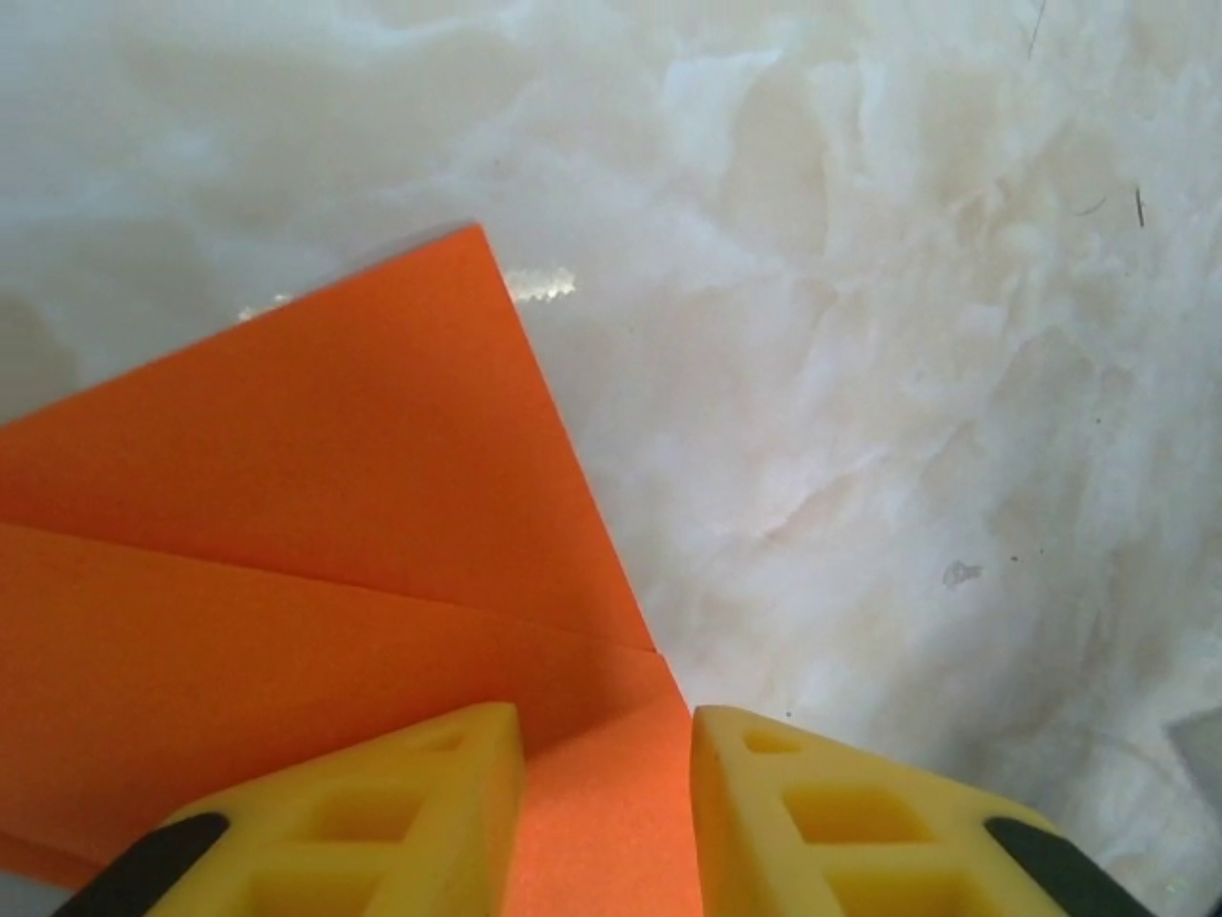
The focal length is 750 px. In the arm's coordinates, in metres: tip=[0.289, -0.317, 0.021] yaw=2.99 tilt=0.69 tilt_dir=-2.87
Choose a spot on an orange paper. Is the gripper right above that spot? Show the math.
Orange paper: at (308, 535)
Spot straight below the gripper: (581, 722)
Offset right in the image ~ -0.032 m
Offset up in the image ~ 0.031 m
Image right, in the arm's axes = (cos(yaw), sin(yaw)) = (cos(2.99), sin(2.99)) = (-0.989, 0.151)
Image up, in the arm's axes = (-sin(yaw), cos(yaw)) = (-0.151, -0.989)
Move = offset right * image right + offset up * image up = -0.032 * (-0.989, 0.151) + 0.031 * (-0.151, -0.989) = (0.027, -0.035) m
Goal = tip + move = (0.289, -0.317) + (0.027, -0.035) = (0.316, -0.352) m
Distance to move = sqrt(0.027**2 + (-0.035)**2) = 0.044 m
Lined up (within 0.02 m)? 0.044 >= 0.02, so no
